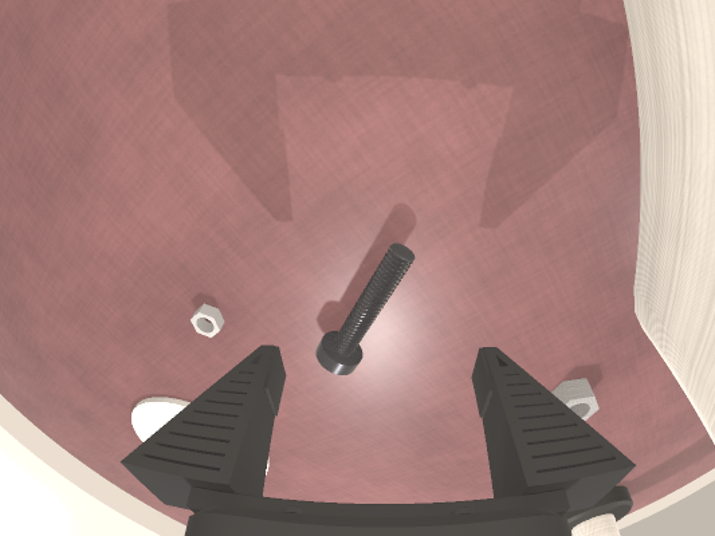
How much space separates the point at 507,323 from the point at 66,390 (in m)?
0.31

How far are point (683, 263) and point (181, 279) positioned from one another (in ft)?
0.66

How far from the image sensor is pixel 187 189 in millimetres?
133

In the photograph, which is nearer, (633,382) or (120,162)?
(120,162)

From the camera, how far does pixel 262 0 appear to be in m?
0.10

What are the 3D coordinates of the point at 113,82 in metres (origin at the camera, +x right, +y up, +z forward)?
(-0.094, 0.071, 0.111)

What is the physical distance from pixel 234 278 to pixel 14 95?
0.472 ft

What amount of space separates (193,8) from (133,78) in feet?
0.11

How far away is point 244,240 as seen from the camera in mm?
143

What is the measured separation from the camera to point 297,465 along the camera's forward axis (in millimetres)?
232

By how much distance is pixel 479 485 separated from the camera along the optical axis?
0.24m

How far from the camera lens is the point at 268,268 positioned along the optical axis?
0.490 ft

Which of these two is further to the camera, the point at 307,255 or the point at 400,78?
the point at 307,255

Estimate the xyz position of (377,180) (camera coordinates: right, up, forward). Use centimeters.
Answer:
(0.7, 3.0, 12.7)

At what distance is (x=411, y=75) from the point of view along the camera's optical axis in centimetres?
10.8

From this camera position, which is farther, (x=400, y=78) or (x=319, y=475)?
(x=319, y=475)

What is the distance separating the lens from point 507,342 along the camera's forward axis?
161 mm
